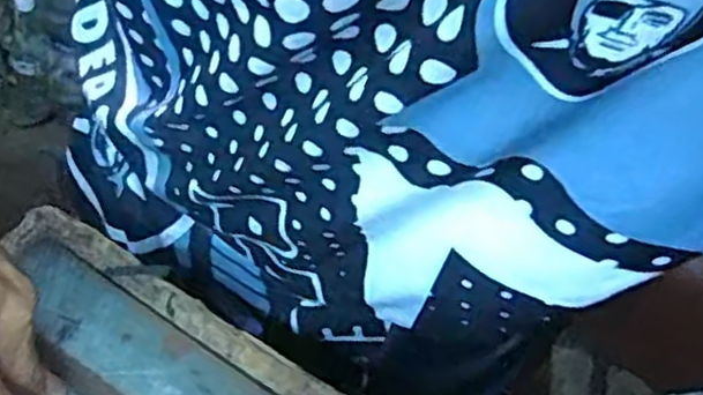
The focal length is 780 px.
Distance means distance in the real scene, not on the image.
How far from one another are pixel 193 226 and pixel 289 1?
0.845ft

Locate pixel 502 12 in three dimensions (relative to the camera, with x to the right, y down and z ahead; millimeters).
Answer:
(33, -43, 194)

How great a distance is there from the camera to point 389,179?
275 mm

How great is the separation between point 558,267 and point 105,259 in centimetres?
22.1

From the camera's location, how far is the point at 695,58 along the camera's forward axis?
212mm

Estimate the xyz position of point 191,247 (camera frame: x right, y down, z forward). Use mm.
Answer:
(-97, 30, 463)

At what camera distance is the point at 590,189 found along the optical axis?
254 mm

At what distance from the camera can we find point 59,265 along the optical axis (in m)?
0.380

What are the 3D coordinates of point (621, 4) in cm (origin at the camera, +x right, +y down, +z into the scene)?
(5.7, -4.2, 18.9)

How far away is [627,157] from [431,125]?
0.053 m

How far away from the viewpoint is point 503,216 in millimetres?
284

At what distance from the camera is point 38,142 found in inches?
60.14

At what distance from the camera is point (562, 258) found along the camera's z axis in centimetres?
28.1

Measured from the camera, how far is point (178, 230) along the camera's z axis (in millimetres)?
462

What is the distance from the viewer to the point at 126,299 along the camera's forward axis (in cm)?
38.1
